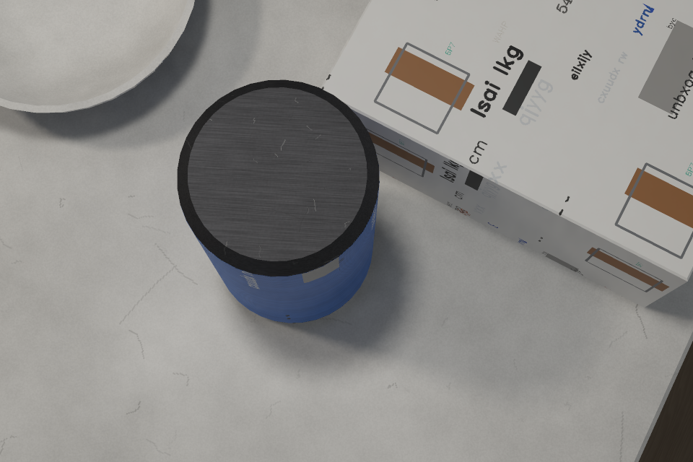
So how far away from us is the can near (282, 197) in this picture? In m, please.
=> 0.384 m
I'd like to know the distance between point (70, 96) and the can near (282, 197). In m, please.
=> 0.159 m
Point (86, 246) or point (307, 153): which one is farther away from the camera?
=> point (86, 246)
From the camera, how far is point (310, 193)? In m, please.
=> 0.384 m
